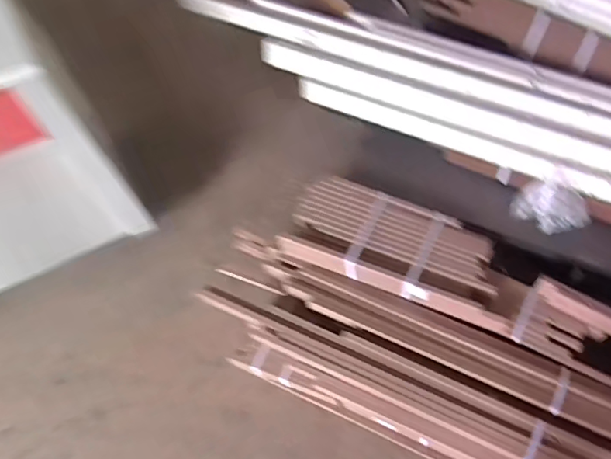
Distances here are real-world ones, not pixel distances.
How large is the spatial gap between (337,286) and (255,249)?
1.107ft

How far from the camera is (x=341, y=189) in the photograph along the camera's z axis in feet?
5.008

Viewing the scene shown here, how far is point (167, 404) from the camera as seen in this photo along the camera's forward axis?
1612 millimetres

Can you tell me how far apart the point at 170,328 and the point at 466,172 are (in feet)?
3.457

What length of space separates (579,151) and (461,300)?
1.793 feet

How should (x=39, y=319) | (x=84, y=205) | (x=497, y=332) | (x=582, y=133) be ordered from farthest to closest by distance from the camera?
1. (x=39, y=319)
2. (x=84, y=205)
3. (x=582, y=133)
4. (x=497, y=332)

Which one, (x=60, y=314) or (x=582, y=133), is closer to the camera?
(x=582, y=133)

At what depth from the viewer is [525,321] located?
1.332 meters

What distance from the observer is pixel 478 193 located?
1.581 m

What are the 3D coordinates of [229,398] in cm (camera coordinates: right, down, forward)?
(-22.1, 51.7, 158.3)

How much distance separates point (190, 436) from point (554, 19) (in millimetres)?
1679

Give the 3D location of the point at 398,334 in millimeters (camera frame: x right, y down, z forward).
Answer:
(251, 279, 1333)

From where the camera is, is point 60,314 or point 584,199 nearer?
point 584,199

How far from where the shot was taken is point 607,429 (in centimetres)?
111.4

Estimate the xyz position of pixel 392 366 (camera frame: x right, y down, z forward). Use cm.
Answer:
(22.8, 35.7, 129.0)

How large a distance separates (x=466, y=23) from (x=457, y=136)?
438mm

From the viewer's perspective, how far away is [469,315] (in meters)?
1.302

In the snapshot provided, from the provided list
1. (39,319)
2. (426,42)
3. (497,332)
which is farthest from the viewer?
(39,319)

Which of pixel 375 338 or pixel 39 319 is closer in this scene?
pixel 375 338

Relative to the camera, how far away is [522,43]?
1675 millimetres

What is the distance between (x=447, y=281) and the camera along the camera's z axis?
133.5cm

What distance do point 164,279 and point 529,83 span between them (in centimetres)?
131.9

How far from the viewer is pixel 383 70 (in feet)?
5.312
